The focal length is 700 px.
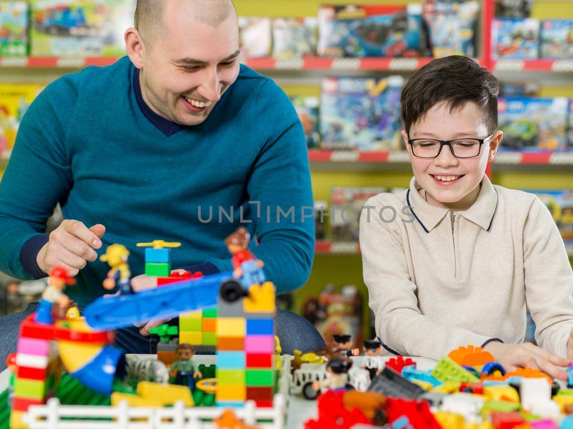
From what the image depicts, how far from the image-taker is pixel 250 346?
837 mm

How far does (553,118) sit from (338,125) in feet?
2.88

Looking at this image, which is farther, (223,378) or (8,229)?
(8,229)

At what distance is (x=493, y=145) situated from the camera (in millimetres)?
1492

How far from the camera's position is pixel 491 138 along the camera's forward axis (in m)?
1.45

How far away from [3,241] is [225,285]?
842 millimetres

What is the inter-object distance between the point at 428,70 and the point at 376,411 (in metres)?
0.88

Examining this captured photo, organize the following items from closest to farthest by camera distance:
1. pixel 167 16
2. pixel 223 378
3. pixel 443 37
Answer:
pixel 223 378 → pixel 167 16 → pixel 443 37

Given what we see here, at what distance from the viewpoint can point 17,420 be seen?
819 millimetres

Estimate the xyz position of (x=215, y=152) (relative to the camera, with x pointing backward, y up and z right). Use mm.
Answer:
(-1568, 138, -157)

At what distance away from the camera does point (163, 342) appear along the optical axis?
1051 mm

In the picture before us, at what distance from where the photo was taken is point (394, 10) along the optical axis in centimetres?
280

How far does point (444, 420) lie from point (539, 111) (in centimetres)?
232

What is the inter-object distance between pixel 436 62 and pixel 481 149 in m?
0.24

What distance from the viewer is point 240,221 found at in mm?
1631

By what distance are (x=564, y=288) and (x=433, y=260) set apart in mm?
264

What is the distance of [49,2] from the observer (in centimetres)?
282

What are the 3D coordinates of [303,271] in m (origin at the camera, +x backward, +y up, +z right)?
(-1.52, -0.12, 0.04)

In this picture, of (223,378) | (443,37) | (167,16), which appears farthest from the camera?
(443,37)

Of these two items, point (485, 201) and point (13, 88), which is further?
point (13, 88)

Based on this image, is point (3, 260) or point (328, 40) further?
point (328, 40)

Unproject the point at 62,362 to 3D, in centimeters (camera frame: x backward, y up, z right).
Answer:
(-91, -19, -29)

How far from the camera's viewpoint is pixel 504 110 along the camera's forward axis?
9.29ft
